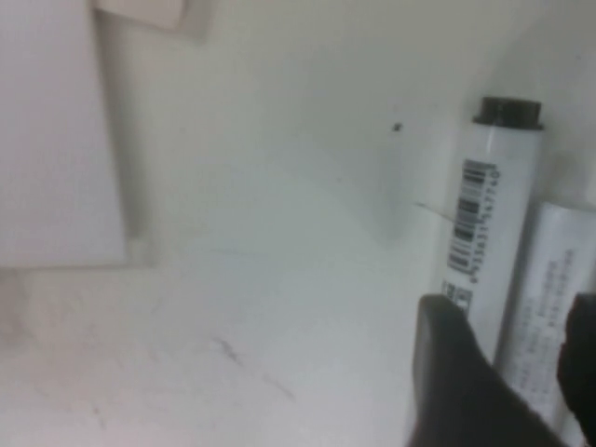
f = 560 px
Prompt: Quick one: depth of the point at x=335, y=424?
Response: Approximately 5.9 inches.

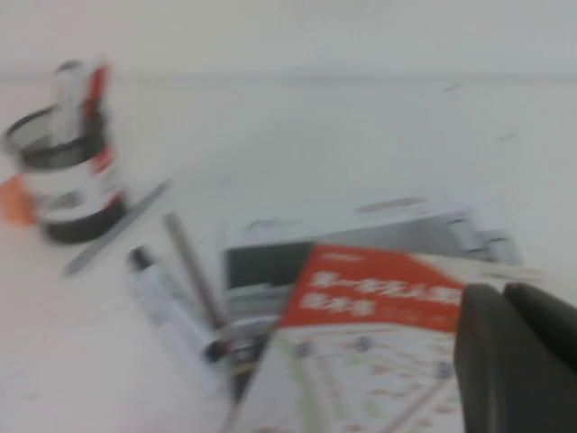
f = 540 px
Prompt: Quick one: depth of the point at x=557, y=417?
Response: Approximately 2.6 inches.

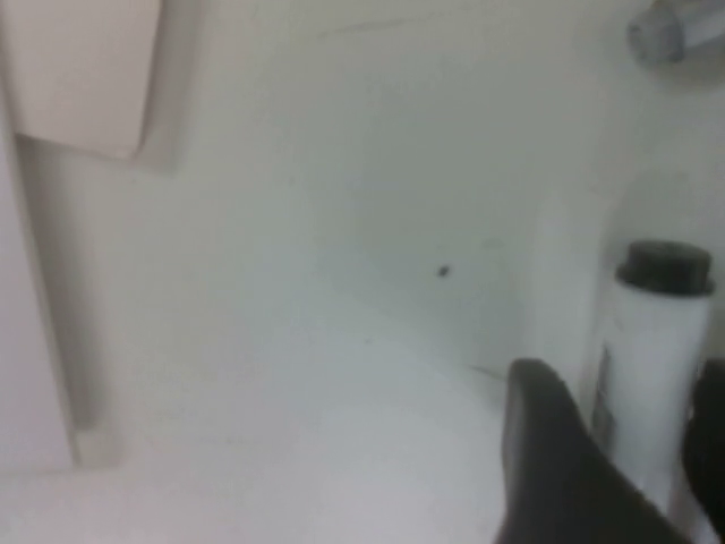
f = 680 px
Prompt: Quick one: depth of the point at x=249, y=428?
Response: Approximately 4.7 inches.

